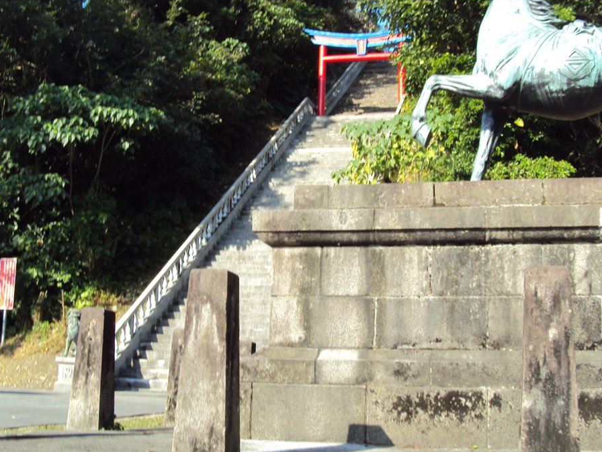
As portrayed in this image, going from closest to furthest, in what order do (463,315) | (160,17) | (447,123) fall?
1. (463,315)
2. (447,123)
3. (160,17)

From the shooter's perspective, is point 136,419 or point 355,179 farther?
point 355,179

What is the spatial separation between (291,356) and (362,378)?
24.9 inches

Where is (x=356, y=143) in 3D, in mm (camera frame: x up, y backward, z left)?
(1400, -13188, -942)

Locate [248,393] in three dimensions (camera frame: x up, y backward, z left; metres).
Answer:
(-1.31, -6.12, 0.41)

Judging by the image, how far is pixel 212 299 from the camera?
442 centimetres

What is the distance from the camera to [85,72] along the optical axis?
1940cm

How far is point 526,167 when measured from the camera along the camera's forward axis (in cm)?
1413

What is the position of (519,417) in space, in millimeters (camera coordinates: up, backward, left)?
(-1333, -5458, -1521)

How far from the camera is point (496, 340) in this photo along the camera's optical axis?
612 centimetres

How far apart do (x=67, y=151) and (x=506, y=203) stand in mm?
14585

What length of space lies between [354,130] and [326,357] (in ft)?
28.3

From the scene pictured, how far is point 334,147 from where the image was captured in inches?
955

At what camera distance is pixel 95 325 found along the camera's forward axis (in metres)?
6.54

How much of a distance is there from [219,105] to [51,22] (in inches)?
261

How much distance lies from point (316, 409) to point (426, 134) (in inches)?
115

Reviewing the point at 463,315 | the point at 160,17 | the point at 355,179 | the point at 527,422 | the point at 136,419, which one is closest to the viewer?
the point at 527,422

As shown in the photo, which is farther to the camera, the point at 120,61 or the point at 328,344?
the point at 120,61

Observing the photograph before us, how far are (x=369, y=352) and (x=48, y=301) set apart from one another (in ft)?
44.7

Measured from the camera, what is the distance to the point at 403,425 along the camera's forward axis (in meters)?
5.71

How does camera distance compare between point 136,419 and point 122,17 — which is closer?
point 136,419

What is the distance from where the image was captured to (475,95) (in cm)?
737

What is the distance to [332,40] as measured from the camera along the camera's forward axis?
29554mm
